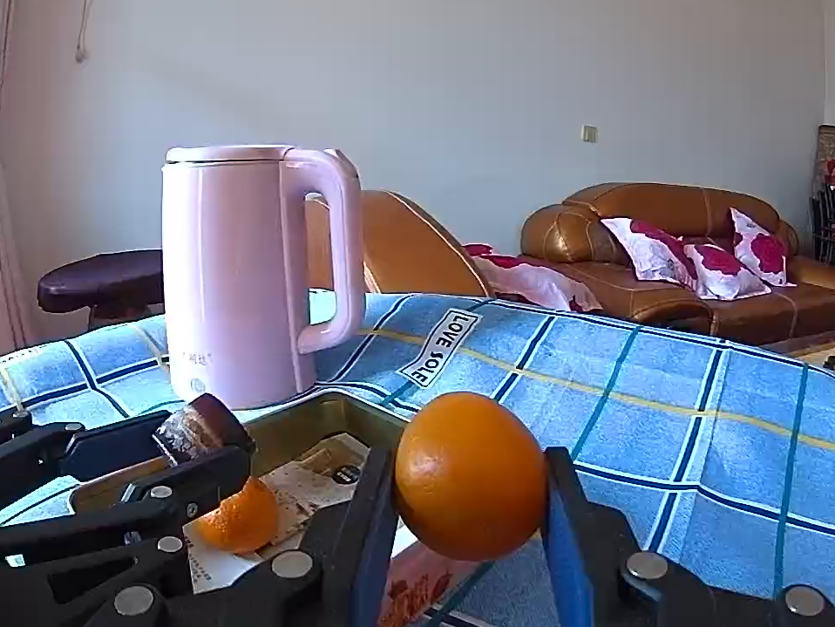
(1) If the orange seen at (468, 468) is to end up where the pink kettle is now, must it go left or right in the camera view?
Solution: left
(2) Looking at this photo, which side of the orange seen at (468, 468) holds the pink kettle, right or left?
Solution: left
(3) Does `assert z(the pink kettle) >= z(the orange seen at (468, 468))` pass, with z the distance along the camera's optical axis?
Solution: yes
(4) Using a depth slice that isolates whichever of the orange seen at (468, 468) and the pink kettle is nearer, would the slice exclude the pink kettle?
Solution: yes
